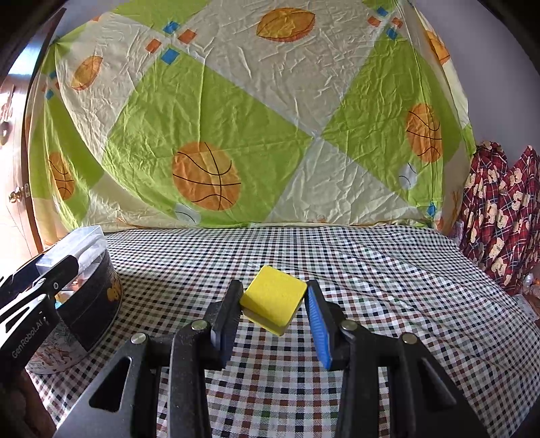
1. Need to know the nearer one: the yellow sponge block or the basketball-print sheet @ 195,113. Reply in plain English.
The yellow sponge block is nearer.
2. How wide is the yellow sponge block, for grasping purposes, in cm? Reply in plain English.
roughly 2.9 cm
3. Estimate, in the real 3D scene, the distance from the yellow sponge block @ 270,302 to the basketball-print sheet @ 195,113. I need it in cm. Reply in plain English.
~41.6 cm
